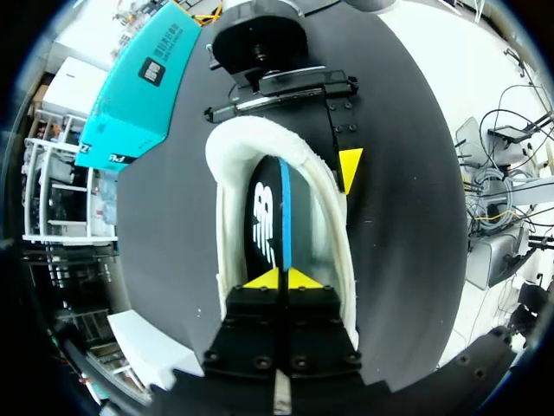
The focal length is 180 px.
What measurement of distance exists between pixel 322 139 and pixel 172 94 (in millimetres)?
313

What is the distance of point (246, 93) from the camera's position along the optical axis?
149 mm

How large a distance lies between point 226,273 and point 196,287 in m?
0.166

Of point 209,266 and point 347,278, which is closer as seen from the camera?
point 347,278

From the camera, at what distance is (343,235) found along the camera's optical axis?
9.6cm

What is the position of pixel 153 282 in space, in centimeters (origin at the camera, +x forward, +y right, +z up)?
(27.2, -25.2, -15.6)

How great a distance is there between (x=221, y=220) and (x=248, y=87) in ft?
0.422

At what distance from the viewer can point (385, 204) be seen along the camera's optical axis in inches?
5.94

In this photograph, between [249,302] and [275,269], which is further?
[275,269]

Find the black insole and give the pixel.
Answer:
(265,220)

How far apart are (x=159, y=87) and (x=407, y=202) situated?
16.55 inches

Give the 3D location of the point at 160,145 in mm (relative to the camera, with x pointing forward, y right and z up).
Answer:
(279, -229, 112)

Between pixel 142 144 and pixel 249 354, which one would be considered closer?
pixel 249 354

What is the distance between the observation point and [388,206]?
15.0cm

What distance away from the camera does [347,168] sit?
0.450ft

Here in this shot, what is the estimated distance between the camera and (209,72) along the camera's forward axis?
9.89 inches

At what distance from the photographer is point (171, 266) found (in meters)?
0.248

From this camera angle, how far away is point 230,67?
112 millimetres
